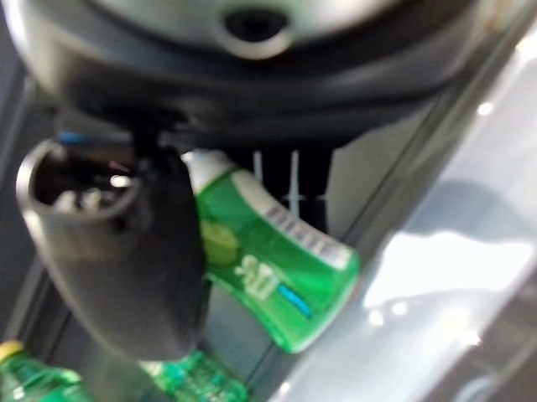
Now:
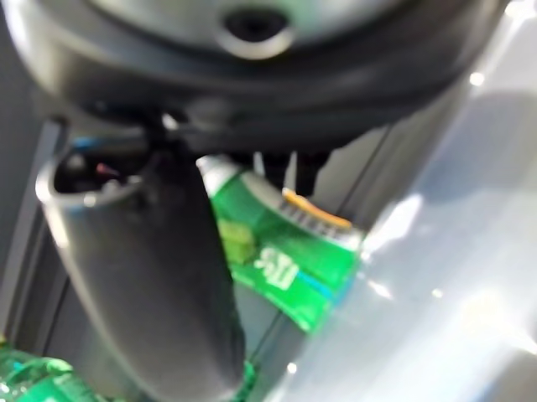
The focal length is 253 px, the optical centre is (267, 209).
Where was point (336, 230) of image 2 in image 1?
moved
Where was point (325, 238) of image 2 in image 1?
moved
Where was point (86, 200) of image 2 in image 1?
moved
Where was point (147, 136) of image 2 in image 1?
on the gripper
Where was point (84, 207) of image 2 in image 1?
moved
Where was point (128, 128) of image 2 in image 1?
on the gripper
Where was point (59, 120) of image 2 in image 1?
on the gripper
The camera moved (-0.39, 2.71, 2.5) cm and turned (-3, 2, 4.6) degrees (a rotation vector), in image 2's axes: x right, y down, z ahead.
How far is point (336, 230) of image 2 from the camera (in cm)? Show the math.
Match in image 1: it moved, so can't triangulate
Estimated depth ≈ 9.4 cm
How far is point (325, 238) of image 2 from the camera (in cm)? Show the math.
Match in image 1: it moved, so can't triangulate
Estimated depth ≈ 9.1 cm
